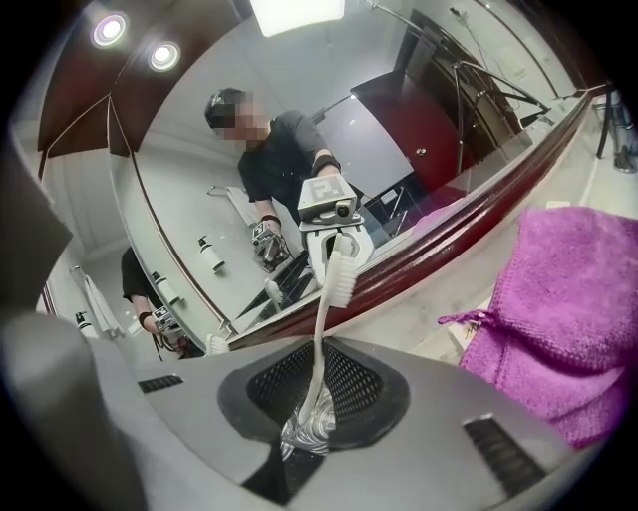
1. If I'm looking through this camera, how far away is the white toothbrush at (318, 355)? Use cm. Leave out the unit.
10.1
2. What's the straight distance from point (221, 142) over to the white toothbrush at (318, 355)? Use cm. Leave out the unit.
173.9
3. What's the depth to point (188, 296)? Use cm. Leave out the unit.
45.4
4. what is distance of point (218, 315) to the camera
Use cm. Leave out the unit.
50.3
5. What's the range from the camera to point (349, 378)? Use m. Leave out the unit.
0.073
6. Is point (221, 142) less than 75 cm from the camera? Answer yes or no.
no
